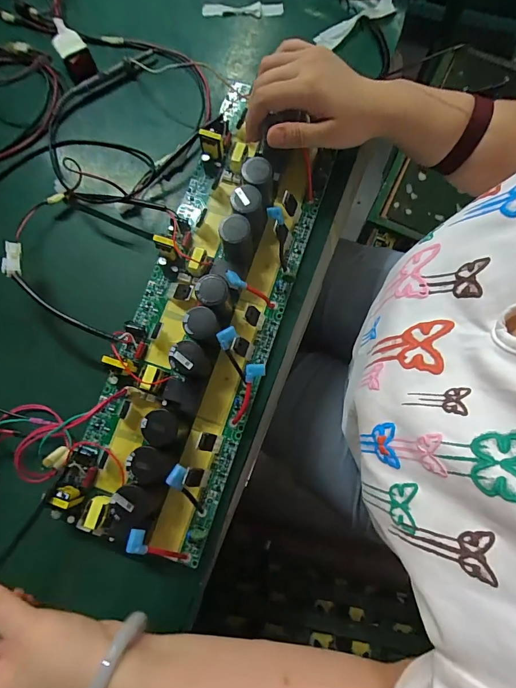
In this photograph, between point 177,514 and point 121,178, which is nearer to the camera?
point 177,514

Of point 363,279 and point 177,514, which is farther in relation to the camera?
point 363,279

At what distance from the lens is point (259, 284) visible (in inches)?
14.30

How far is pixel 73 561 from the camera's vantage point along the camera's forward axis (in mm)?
313

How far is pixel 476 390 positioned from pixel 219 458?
0.711 ft

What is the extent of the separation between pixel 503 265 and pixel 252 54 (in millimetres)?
369

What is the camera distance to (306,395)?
1.677 feet

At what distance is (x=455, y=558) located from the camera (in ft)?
0.622

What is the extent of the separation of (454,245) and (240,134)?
10.22 inches

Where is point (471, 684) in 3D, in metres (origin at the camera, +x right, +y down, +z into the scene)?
(0.106, 0.170, 0.173)

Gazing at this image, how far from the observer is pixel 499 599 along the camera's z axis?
17.0cm

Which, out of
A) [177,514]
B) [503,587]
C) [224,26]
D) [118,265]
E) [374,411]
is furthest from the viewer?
[224,26]

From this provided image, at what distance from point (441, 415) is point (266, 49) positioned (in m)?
0.438

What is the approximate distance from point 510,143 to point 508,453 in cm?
32.3

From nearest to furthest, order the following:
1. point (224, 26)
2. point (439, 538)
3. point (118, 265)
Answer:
point (439, 538) < point (118, 265) < point (224, 26)

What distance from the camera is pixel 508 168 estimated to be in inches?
14.30

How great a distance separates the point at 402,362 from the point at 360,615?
662 mm

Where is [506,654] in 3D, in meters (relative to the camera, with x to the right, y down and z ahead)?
(0.116, 0.145, 0.163)

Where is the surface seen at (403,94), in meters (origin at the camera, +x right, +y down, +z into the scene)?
(0.136, -0.232, 0.341)

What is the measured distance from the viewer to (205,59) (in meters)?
0.422

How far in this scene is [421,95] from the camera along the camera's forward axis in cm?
34.2

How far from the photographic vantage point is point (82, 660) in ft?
0.760

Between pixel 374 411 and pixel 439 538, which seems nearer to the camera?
pixel 439 538
